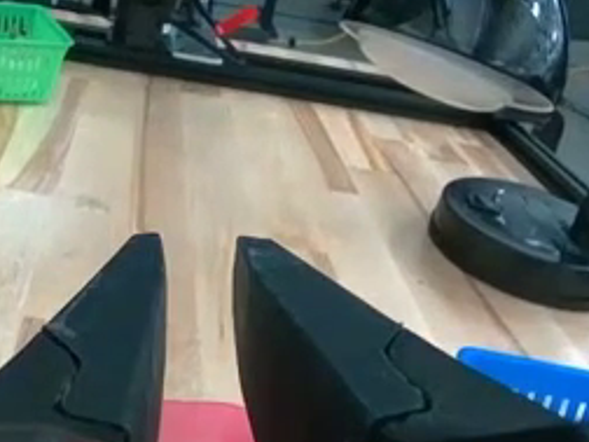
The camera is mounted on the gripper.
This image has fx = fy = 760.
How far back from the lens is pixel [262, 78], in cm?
74 centimeters
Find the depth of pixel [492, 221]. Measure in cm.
53 centimeters
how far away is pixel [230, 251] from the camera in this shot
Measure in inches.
18 inches
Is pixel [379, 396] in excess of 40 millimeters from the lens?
yes
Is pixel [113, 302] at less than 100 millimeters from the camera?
yes
